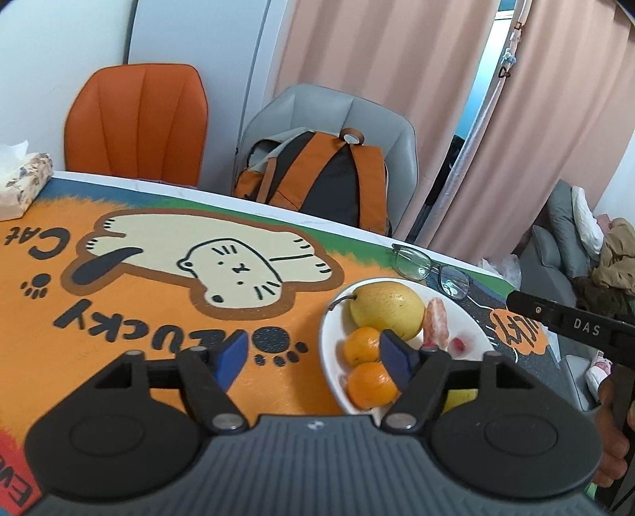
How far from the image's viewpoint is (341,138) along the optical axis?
69.1 cm

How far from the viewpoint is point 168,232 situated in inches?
13.63

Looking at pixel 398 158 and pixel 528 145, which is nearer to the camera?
pixel 398 158

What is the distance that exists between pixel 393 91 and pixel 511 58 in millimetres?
686

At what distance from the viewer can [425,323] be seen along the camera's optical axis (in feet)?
0.882

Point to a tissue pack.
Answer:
[20,186]

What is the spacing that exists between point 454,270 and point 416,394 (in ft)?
1.352

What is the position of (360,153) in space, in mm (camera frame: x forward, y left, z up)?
(675, -112, 269)

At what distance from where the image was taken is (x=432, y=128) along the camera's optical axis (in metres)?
1.311

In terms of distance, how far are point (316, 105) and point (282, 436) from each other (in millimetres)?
817

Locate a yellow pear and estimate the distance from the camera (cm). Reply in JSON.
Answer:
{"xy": [387, 310], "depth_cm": 26.1}

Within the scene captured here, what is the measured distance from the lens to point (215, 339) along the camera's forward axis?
25.6 cm

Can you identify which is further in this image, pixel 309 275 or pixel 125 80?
pixel 125 80

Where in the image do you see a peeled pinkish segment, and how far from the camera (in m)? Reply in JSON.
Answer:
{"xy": [436, 322], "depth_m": 0.262}

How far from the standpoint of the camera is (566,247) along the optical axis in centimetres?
142.1

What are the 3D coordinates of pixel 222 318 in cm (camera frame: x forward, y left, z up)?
(27.6, 9.0, -5.2)

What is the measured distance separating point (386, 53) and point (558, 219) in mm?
1538

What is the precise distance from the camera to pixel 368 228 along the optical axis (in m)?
0.647

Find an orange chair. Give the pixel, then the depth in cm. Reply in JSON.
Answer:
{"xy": [134, 118], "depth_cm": 72.5}

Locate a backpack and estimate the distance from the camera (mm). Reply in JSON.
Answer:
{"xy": [321, 178], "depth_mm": 649}

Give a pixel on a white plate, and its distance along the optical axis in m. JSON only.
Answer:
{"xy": [326, 349], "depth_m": 0.235}

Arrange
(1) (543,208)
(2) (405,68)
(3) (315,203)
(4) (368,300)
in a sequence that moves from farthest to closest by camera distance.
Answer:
(1) (543,208)
(2) (405,68)
(3) (315,203)
(4) (368,300)

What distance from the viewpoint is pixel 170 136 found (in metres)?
0.785
